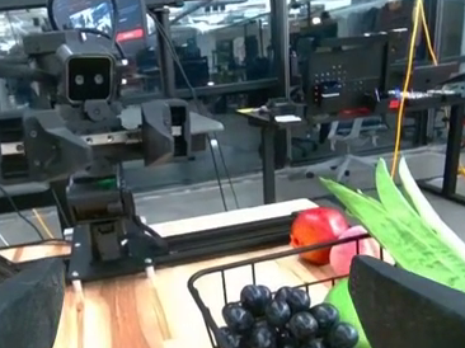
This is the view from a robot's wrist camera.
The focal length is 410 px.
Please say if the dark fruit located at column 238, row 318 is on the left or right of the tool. right
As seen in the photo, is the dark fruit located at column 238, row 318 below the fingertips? yes
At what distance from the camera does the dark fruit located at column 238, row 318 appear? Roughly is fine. approx. 36 cm
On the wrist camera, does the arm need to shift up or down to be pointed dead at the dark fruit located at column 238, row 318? down
